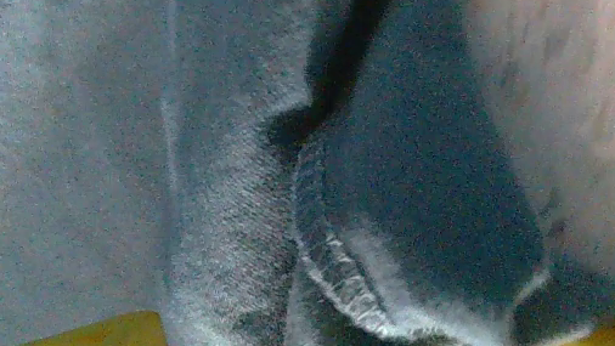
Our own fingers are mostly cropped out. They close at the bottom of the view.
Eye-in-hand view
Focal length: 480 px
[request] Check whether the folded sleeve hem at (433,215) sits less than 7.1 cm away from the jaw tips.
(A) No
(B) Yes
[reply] B
